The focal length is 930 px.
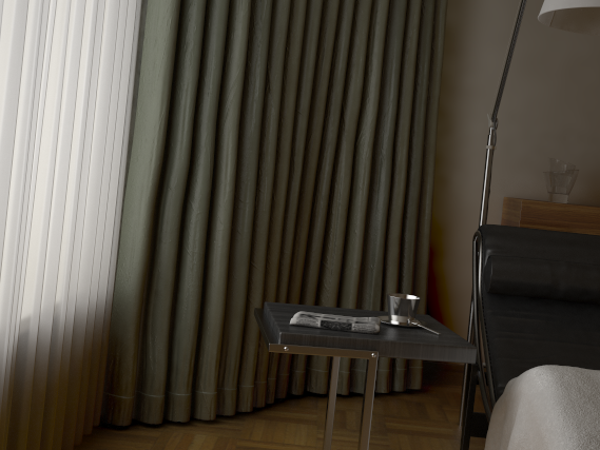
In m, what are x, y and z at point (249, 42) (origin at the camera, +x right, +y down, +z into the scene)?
(-0.18, -0.66, 3.35)

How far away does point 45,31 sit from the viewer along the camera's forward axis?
6.93ft

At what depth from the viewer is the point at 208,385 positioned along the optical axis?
3.32m

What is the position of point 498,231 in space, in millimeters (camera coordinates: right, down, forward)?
(719, 23, 3360)

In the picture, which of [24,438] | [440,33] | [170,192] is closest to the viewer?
[24,438]

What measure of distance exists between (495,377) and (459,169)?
1.60 meters

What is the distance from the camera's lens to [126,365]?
124 inches

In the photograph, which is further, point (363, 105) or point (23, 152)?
point (363, 105)

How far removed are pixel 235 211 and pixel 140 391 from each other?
0.70 meters

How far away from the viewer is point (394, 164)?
13.0ft

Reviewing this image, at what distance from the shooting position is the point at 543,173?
4020mm

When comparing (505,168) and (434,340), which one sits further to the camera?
(505,168)

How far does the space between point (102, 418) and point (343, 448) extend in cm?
81

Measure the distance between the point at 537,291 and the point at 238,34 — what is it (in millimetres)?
1364

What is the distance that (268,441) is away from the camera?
127 inches

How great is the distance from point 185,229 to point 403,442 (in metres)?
1.08

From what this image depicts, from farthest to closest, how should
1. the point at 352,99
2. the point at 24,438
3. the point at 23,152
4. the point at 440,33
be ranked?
the point at 440,33
the point at 352,99
the point at 24,438
the point at 23,152

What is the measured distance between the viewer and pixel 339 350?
7.72 ft

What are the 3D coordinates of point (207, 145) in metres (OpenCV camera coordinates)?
(-0.32, -0.27, 3.22)

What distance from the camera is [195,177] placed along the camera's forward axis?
3.24 meters

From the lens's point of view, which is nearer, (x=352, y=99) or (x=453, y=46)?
(x=352, y=99)

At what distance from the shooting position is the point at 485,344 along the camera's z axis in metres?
3.07

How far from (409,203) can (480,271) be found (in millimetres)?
774
